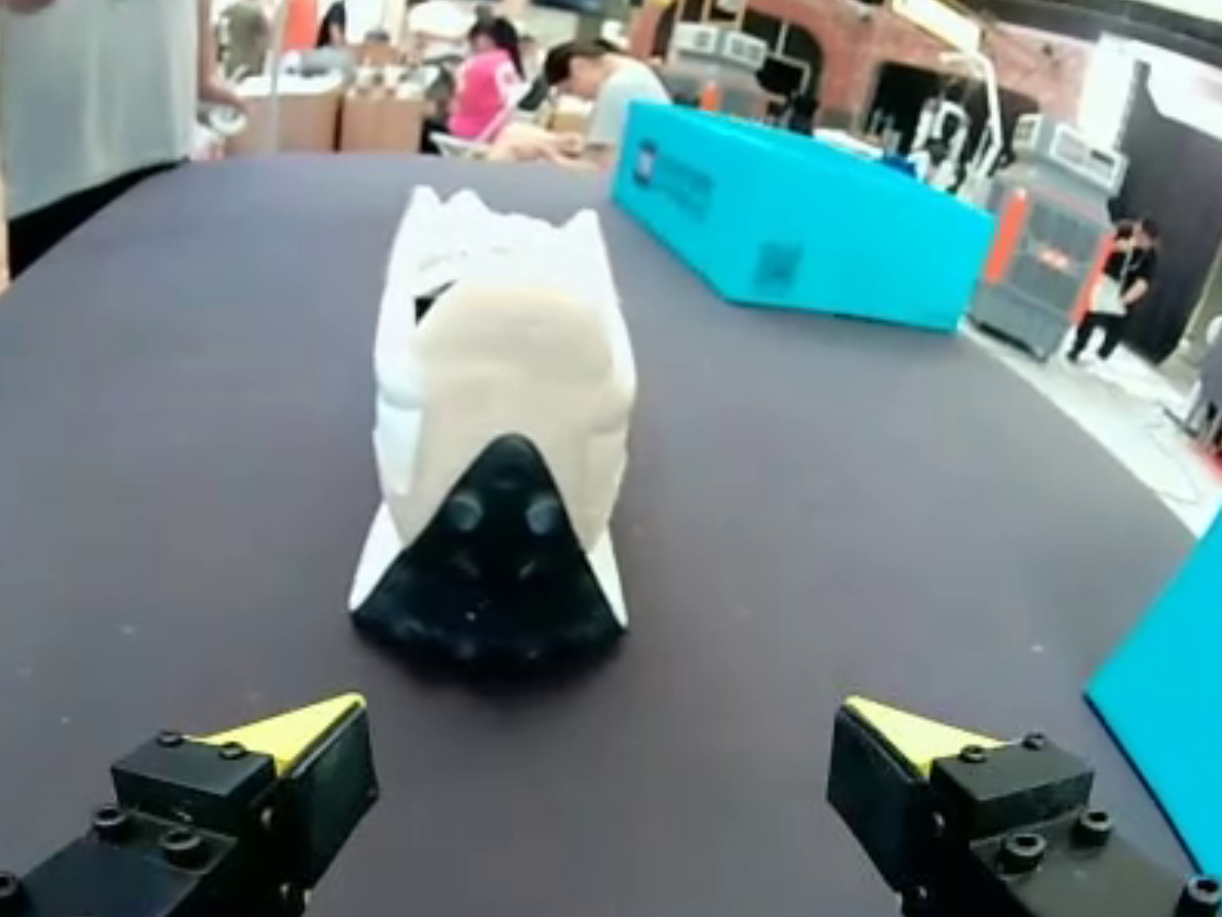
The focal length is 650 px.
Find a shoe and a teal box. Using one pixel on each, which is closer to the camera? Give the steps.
Shoe: pixel (506, 370), depth ≈ 15.4 cm
Teal box: pixel (786, 223), depth ≈ 49.9 cm
Compare the depths: 15.4 < 49.9
Answer: shoe
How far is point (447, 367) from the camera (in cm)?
15.4
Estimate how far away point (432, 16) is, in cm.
415.8
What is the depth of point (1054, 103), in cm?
448.4
